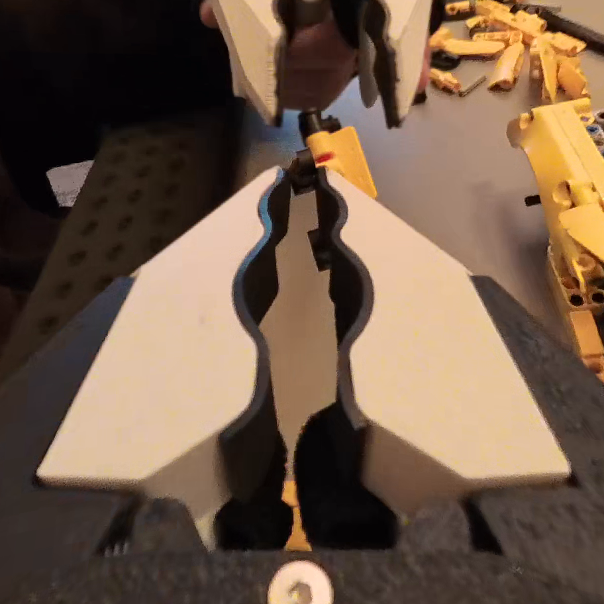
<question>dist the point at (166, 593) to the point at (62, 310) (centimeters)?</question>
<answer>23.8 cm</answer>
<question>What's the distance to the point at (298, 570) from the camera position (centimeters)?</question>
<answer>5.6 cm</answer>
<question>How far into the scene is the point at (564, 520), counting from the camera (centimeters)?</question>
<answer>6.3 cm</answer>
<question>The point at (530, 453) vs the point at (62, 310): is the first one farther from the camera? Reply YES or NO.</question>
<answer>NO</answer>
